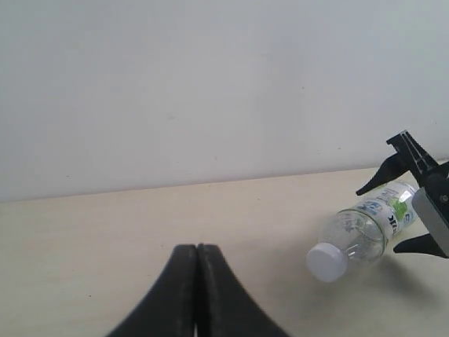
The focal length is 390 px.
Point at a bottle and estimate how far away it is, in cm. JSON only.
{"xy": [355, 237], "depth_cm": 42.3}
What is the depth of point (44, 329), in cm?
39.5
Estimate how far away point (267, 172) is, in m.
0.76
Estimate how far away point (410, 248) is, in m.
0.42
